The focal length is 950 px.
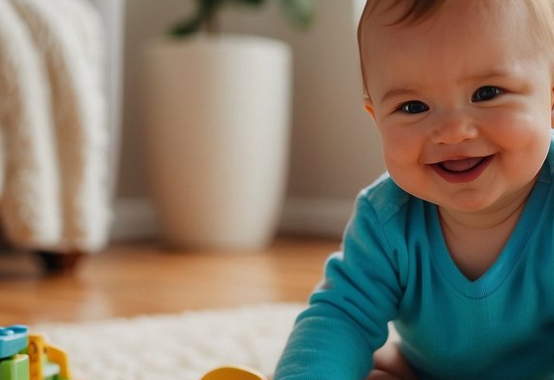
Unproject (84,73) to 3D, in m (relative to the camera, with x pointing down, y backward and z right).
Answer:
(-0.23, -1.95, -0.39)

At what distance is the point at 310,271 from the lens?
2.16m

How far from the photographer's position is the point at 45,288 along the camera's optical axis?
72.7 inches

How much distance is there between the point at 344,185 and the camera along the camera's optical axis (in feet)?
10.2

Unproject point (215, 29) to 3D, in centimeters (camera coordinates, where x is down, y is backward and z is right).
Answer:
(-46, -282, -18)

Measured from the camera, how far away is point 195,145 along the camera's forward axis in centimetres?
271

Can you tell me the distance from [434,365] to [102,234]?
4.26ft

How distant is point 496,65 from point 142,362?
624 mm

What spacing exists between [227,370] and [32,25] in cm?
120

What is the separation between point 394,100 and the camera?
0.71 m

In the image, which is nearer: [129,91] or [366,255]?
[366,255]

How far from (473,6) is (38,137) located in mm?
1312

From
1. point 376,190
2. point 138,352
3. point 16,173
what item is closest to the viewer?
point 376,190

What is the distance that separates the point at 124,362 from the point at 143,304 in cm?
54

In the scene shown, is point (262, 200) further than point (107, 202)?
Yes

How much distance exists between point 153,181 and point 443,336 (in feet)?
7.03

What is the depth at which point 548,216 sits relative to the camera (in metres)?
0.75

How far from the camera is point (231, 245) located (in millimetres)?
2741

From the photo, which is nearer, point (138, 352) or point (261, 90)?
point (138, 352)

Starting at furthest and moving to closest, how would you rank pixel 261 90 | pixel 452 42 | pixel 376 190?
pixel 261 90 > pixel 376 190 > pixel 452 42

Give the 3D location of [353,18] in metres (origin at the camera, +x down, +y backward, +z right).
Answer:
(-0.53, -2.99, 0.24)

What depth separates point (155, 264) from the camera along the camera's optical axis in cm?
235

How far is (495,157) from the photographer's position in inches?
27.6
